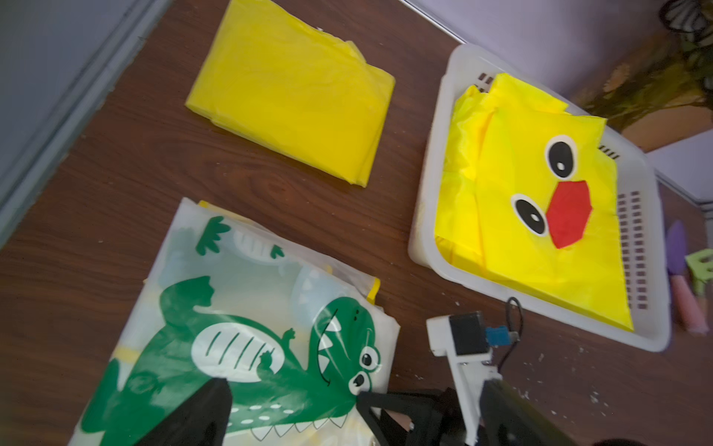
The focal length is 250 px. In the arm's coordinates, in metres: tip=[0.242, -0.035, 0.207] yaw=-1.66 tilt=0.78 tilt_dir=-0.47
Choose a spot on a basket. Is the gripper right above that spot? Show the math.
Basket: at (474, 65)
Spot straight below the gripper: (301, 336)
Gap right in the image ~ 0.186 m
Gap up in the image ~ 0.289 m
Image right, in the arm's axes = (cos(yaw), sin(yaw)) = (cos(-1.66), sin(-1.66)) = (-0.089, -0.996)
Image up, in the arm's axes = (-sin(yaw), cos(yaw)) = (0.996, -0.089)
Move = gap right * image right + gap up * image up = 0.186 * (-0.089, -0.996) + 0.289 * (0.996, -0.089) = (0.271, -0.211) m
New position = tip + move = (0.242, -0.035) + (0.271, -0.211) = (0.513, -0.246) m
Distance to move = sqrt(0.271**2 + (-0.211)**2) = 0.343 m
Lined up (within 0.02 m)? 0.343 >= 0.02, so no
